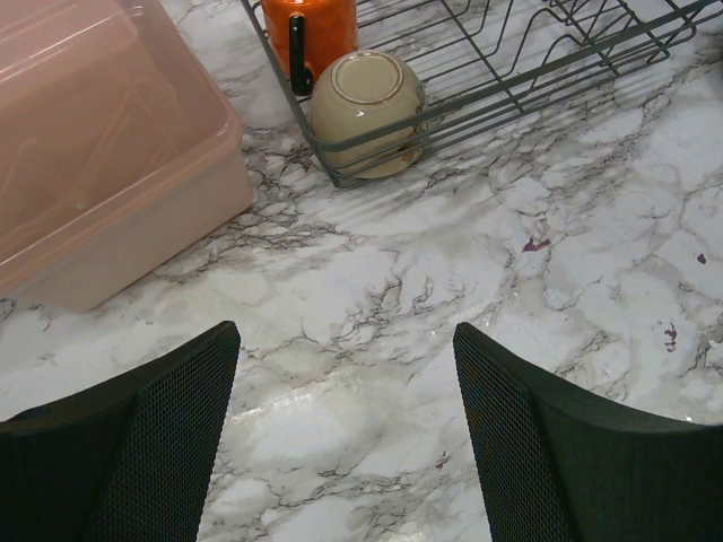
1. Ranking the point at [585, 506] and the point at [304, 108] by distance from the camera, which comes out farther?
Options: the point at [585, 506] | the point at [304, 108]
the point at [304, 108]
2. Of the point at [138, 217] and the point at [359, 387], which has the smaller depth?
Options: the point at [138, 217] | the point at [359, 387]
the point at [138, 217]
3. Depth to the point at [324, 185], please.
Options: 1.88 m | 0.42 m | 0.89 m
0.42 m
4. How far off is the point at [584, 119] from whoever took this picture?
Options: 0.70 m | 0.44 m
0.44 m
5. Estimate the distance between the camera and the point at [635, 79].
Options: 0.45 m | 0.95 m
0.45 m
6. Measure the straight-line distance from the point at [584, 119] to the point at [304, 108].
Options: 0.15 m | 0.52 m | 0.28 m | 0.96 m
0.28 m
